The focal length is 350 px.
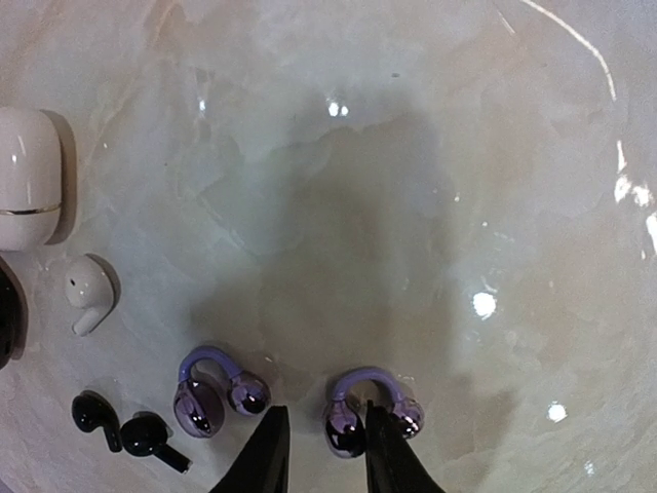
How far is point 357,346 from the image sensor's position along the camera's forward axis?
94 mm

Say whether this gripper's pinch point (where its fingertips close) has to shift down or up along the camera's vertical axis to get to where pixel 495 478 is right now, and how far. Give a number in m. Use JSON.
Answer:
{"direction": "down", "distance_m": 0.043}

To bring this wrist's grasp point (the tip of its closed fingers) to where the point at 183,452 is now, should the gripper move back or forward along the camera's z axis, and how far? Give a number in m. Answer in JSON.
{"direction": "forward", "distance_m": 0.021}

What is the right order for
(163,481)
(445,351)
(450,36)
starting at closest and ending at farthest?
(450,36) < (445,351) < (163,481)

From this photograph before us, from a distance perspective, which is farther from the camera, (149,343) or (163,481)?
(163,481)

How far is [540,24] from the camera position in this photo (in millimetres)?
68

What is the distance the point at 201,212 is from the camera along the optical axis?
87 mm

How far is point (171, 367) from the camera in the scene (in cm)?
10.2

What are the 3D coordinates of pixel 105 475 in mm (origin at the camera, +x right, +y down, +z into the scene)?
(-113, 120, 127)

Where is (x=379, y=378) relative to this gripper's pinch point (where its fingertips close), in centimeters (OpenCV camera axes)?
(1.5, -1.3, 0.2)

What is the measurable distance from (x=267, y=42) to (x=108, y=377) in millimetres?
123

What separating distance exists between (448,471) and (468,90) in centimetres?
12.8

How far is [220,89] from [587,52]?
0.100m

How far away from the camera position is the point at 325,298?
3.59 inches

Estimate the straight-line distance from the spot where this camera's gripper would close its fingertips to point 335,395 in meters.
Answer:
0.009

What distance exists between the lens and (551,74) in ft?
0.234

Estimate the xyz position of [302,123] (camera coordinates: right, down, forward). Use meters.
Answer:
(-0.006, -0.028, 0.080)

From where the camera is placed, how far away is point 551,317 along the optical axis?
8.8 cm

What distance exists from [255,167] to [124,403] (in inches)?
4.05

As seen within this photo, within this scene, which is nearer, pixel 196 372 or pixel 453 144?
pixel 453 144

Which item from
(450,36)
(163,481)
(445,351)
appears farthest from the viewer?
(163,481)

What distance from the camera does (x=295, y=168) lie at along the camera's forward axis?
0.272 ft

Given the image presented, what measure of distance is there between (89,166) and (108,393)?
85mm

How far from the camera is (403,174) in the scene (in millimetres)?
81

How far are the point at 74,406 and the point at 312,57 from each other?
0.481 feet

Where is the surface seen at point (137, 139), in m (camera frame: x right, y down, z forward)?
(-0.052, -0.028, 0.083)
